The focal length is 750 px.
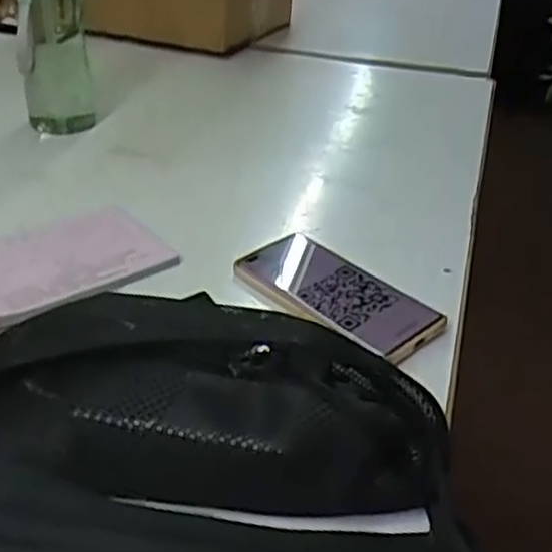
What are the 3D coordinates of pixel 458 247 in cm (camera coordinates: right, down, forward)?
(30.2, -4.6, 123.5)

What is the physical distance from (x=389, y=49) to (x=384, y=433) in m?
1.118

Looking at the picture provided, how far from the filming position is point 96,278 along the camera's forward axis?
58.4cm

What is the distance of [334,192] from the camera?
784 mm

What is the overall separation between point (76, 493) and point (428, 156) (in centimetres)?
77.5

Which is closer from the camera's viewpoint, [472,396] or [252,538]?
[252,538]

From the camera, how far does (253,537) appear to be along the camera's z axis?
0.399 m

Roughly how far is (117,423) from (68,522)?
5.4 centimetres

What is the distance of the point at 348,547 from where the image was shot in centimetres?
40.0

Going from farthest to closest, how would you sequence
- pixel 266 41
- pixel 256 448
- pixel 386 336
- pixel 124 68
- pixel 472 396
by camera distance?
pixel 472 396 > pixel 266 41 > pixel 124 68 > pixel 386 336 > pixel 256 448

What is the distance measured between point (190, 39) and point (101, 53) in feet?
0.511

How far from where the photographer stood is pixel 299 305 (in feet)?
1.862

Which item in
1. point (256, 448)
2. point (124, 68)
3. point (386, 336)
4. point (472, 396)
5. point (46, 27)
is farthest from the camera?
point (472, 396)

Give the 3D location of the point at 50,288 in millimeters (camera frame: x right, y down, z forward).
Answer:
(-167, 9, 570)

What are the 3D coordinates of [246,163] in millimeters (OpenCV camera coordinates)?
(-32, -126, 848)

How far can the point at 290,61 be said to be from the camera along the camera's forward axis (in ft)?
3.675

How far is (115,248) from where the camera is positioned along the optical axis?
0.636 m

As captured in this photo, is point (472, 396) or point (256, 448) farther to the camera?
point (472, 396)

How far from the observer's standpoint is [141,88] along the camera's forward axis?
1.031 m

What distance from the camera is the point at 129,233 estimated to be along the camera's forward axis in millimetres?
646

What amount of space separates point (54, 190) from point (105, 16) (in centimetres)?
50.3

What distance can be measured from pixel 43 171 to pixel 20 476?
0.386 metres
